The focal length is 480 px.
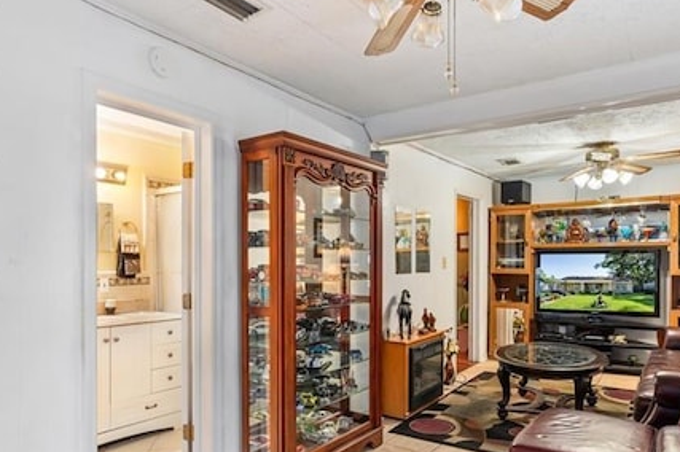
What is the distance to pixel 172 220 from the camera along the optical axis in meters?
4.30

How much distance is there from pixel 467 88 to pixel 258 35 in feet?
4.99

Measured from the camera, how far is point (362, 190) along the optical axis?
3.47m

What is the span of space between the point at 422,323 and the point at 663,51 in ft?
9.67

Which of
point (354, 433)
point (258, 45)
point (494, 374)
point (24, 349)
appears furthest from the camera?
point (494, 374)

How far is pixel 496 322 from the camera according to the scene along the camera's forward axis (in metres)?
6.37

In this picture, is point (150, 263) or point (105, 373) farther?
point (150, 263)

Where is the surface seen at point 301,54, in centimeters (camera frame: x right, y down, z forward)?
(-22, -98, 288)

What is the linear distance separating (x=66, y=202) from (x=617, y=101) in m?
3.11

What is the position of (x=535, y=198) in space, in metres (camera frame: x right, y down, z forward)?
(2.71, -0.36, 6.73)

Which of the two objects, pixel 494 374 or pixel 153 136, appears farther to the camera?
pixel 494 374

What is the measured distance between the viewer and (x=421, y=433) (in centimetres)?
365

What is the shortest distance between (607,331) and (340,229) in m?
4.24

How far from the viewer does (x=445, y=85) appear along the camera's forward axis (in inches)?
133

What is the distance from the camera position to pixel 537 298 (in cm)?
619

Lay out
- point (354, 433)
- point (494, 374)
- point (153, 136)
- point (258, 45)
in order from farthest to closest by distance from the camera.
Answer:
point (494, 374) > point (153, 136) > point (354, 433) > point (258, 45)

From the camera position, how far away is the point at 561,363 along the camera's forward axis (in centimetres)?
369

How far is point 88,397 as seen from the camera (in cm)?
209

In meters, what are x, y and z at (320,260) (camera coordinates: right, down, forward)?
(-0.13, 0.24, 3.30)

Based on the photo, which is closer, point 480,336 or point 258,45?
point 258,45

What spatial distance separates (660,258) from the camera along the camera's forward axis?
5.66 m

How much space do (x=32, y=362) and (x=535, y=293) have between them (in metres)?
5.72

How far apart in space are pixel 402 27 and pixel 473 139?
3090 mm
